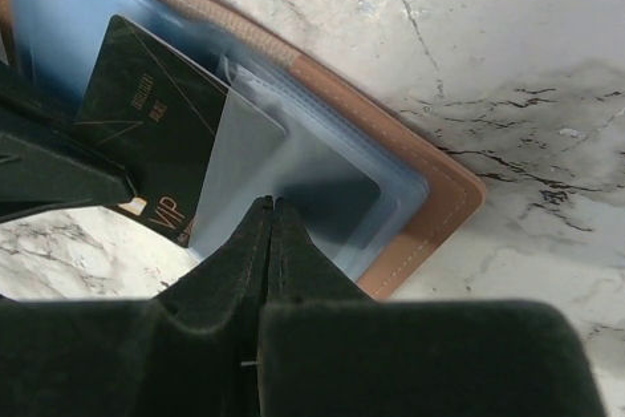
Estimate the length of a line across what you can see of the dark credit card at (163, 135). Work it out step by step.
Real size: about 4.2 cm
Endpoints: (82, 107), (210, 151)
Apparent size = sqrt((210 - 82)^2 + (151 - 107)^2) = 135 px
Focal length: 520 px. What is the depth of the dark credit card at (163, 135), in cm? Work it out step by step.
Depth = focal length * real size / apparent size = 520 * 4.2 / 135 = 16.2 cm
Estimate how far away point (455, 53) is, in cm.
11.3
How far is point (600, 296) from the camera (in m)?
0.130
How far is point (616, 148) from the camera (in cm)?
10.7
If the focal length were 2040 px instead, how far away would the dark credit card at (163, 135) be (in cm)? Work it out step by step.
Depth = focal length * real size / apparent size = 2040 * 4.2 / 135 = 63.5 cm
